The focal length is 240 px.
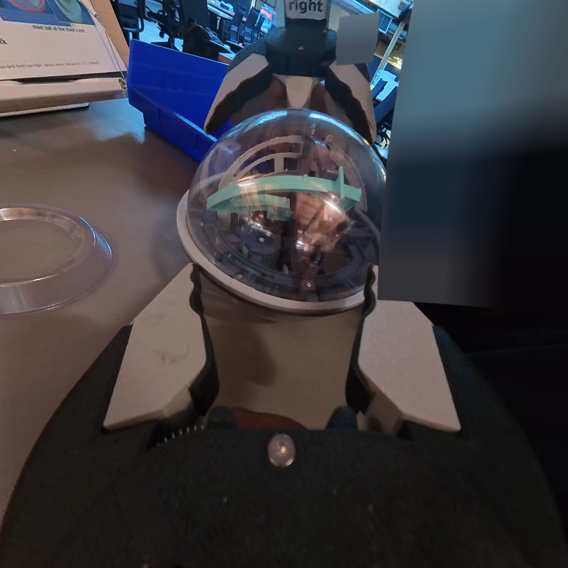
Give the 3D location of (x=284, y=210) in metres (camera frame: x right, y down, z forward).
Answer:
(0.000, -0.038, 0.122)

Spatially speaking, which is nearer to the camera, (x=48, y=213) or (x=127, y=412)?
(x=127, y=412)

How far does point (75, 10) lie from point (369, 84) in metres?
0.384

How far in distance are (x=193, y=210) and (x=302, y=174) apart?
6.4cm

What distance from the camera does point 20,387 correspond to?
13.4 cm

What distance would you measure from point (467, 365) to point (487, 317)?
0.256 metres

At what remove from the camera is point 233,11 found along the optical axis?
4.781 m

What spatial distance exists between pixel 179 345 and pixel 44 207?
21.7 cm

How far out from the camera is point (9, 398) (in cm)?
13.0

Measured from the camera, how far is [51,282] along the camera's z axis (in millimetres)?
165

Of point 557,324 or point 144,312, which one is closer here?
point 144,312

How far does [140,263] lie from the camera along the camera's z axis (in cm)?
21.7

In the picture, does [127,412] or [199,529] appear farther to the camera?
[127,412]

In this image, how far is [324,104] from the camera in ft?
0.803

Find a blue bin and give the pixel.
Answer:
(172,101)

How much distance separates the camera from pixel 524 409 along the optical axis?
0.721 feet

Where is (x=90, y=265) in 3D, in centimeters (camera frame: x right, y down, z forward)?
(-15.4, -1.5, 19.0)

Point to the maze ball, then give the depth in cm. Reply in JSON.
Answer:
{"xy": [281, 212], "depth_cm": 12.2}

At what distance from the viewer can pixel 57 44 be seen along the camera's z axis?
0.907 ft
